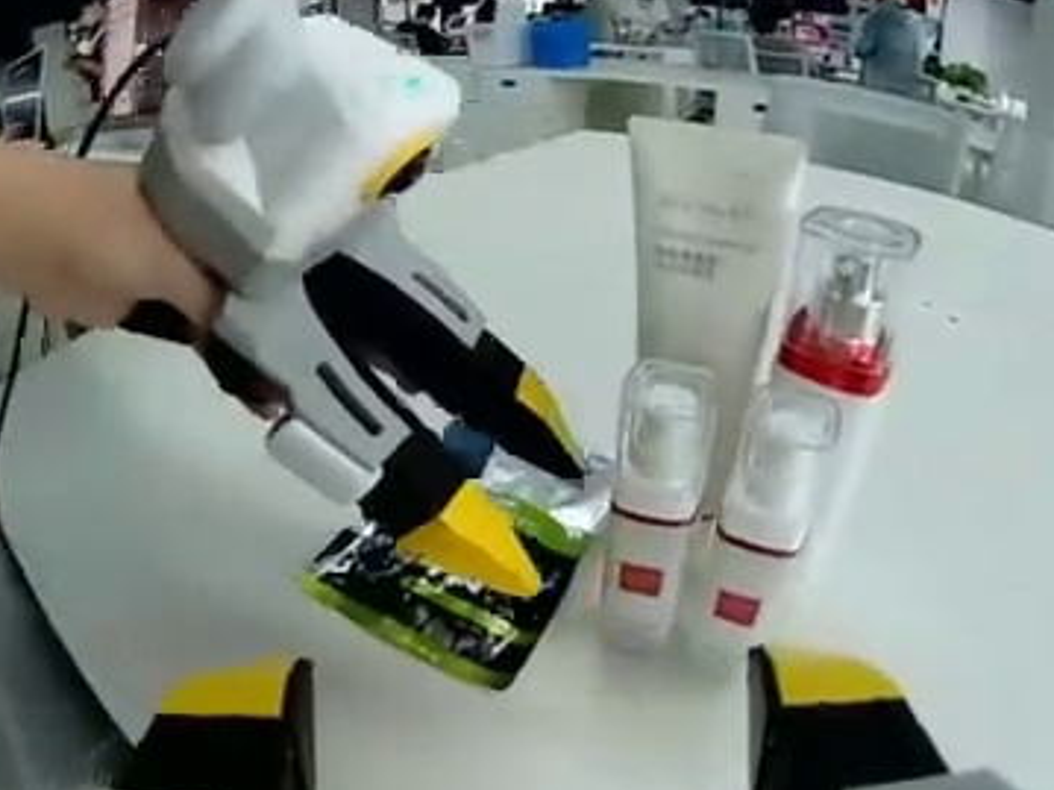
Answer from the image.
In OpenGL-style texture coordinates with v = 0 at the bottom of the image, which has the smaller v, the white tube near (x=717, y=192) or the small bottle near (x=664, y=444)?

The small bottle

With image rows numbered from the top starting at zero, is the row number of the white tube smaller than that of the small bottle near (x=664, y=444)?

Yes

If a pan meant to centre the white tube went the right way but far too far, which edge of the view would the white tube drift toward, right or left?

Left

